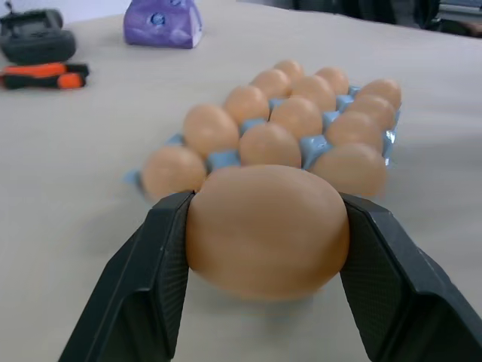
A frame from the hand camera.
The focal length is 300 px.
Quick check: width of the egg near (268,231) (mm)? roughly 47 mm
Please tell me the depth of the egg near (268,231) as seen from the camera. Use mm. roughly 81 mm
